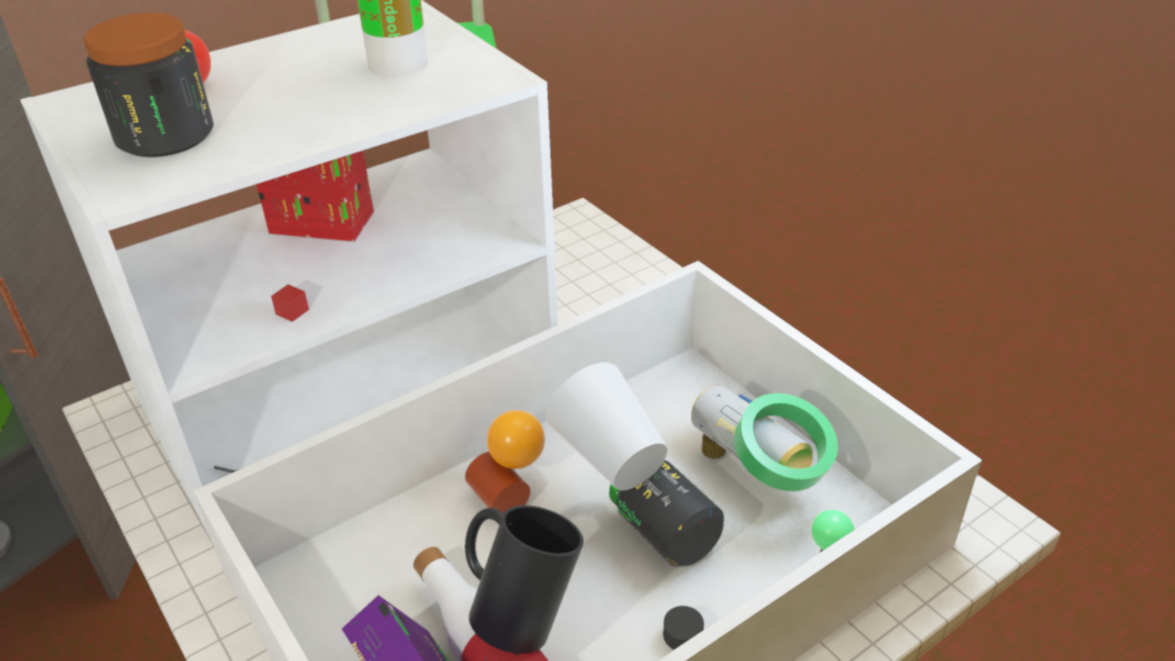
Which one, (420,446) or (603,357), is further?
(603,357)

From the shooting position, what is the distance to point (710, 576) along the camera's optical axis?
997mm

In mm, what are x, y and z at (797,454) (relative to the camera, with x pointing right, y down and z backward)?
(205, 122, -1011)

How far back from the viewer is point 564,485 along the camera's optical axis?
1.093m

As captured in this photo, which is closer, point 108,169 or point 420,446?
point 108,169

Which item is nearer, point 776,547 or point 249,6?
point 776,547

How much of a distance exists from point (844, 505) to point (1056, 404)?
1.307m

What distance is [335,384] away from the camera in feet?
3.987

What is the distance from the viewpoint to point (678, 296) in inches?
47.18

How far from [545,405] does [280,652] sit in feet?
1.373

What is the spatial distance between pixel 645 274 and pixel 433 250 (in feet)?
1.247

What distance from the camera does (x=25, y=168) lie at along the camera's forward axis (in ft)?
5.021

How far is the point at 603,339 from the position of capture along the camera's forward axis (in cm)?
115.6

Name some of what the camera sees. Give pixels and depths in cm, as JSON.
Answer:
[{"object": "cylinder", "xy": [496, 483], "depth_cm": 103.8}, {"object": "jar", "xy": [148, 84], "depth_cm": 84.3}]

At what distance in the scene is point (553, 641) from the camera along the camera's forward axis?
3.095 ft

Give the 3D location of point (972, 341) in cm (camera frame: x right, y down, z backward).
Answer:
(86.6, 2.6, -232.2)

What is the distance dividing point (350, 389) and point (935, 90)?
2.648m

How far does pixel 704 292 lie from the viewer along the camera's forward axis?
119.7 cm
